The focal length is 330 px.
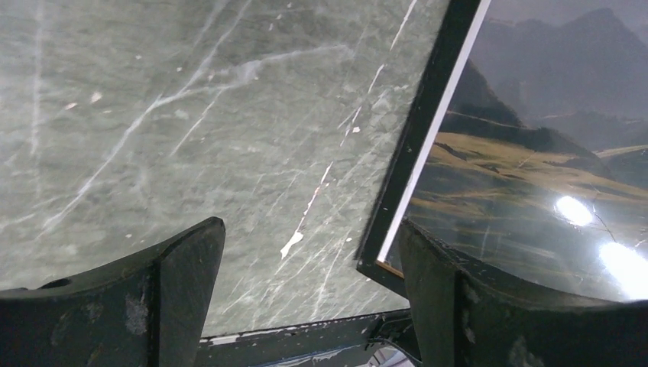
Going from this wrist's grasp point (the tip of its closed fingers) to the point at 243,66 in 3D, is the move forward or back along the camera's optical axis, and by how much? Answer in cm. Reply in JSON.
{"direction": "forward", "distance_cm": 7.7}

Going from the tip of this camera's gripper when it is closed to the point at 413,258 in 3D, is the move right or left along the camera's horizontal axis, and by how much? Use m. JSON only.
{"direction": "right", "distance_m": 0.040}

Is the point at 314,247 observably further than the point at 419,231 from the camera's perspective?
Yes

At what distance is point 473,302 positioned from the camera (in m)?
0.074

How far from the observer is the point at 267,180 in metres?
0.285

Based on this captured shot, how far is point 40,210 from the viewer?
20.0 cm

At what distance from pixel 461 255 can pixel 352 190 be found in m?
0.255

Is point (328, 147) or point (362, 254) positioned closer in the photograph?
point (328, 147)

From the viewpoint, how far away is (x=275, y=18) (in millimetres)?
222

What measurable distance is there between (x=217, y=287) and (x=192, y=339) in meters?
0.212

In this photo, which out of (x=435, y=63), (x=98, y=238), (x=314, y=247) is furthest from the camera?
(x=314, y=247)

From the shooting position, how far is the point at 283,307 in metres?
0.390

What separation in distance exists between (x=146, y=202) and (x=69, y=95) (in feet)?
0.274

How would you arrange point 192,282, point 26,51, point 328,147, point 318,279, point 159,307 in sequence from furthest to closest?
point 318,279, point 328,147, point 26,51, point 192,282, point 159,307

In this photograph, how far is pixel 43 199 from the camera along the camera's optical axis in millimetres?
198

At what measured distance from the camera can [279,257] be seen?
0.342 meters

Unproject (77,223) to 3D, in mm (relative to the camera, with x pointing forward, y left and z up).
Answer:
(216, 162, -25)

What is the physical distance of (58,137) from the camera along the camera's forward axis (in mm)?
187

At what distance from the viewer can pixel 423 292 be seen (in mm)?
109

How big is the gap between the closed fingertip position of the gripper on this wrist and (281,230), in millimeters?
181

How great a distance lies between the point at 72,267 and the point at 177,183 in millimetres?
92

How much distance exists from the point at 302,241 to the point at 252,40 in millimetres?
205

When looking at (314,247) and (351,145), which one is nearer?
(351,145)

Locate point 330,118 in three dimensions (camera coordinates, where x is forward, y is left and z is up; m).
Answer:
(0.291, -0.006, 0.059)

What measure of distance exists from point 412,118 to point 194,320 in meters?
0.300

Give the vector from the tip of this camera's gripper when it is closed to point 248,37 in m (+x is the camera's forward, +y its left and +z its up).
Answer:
(0.070, 0.044, 0.116)

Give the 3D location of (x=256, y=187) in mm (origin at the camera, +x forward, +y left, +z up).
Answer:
(282, 57, -2)
